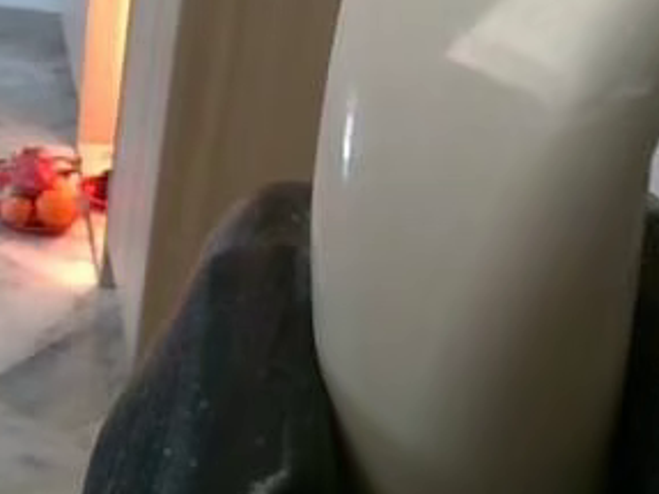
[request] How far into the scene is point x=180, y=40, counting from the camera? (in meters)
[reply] Approx. 1.029 m
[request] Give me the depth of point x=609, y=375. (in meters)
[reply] Approx. 0.059 m
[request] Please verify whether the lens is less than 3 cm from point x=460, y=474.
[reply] No
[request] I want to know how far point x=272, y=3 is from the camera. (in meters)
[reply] Approx. 1.033 m
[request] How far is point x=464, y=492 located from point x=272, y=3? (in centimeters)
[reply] Approx. 101.7 cm
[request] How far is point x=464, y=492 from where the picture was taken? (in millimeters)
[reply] Approx. 61 mm
